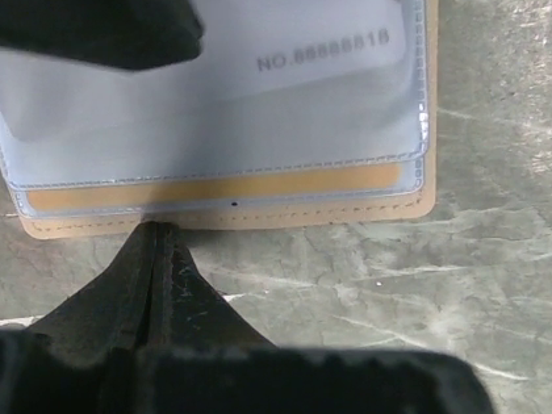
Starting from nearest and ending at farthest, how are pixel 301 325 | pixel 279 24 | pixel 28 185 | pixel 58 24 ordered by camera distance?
pixel 58 24, pixel 279 24, pixel 28 185, pixel 301 325

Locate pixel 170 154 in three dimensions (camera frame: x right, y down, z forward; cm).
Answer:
(-2.4, -1.2, 12.5)

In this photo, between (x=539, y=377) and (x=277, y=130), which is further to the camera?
(x=539, y=377)

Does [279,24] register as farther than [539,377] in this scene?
No

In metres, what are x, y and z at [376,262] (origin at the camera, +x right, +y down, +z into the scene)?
(0.025, 0.014, 0.152)

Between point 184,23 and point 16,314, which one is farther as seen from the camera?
point 16,314

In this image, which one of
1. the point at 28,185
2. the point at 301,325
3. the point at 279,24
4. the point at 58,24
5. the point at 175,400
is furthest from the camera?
the point at 301,325

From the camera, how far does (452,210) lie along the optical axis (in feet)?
0.47

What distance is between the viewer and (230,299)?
0.527 feet

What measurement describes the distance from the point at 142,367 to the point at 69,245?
0.417 ft

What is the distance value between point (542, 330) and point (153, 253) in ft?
0.35

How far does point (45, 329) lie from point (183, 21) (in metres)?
0.05

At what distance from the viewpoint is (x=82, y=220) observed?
145mm

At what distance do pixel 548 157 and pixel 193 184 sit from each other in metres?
0.08

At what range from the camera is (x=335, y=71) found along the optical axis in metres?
0.11

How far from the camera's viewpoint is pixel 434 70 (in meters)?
0.13

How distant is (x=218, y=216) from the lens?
0.14 m

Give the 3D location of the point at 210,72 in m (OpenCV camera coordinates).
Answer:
(-0.013, -0.027, 0.113)

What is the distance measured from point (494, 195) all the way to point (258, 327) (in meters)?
0.07

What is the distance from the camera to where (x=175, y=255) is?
0.380ft

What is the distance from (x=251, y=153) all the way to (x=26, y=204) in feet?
0.21

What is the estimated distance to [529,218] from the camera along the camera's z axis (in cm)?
14.5

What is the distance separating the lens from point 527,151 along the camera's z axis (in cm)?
13.5
